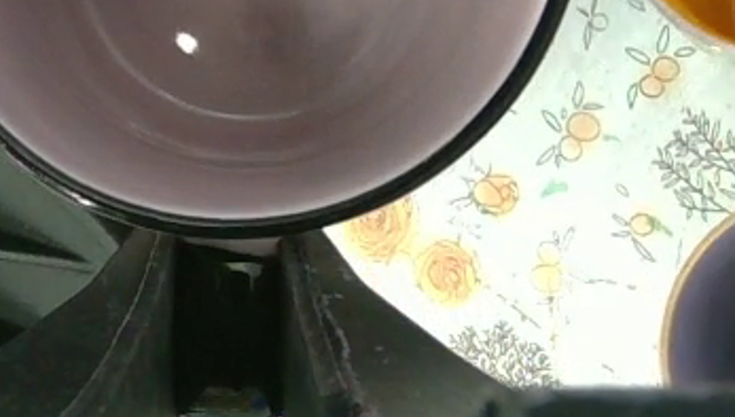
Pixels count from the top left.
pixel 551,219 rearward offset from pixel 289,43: 22.1 centimeters.
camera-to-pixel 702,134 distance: 34.9 centimeters.
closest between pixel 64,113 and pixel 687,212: Pixel 64,113.
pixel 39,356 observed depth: 8.3 centimeters.
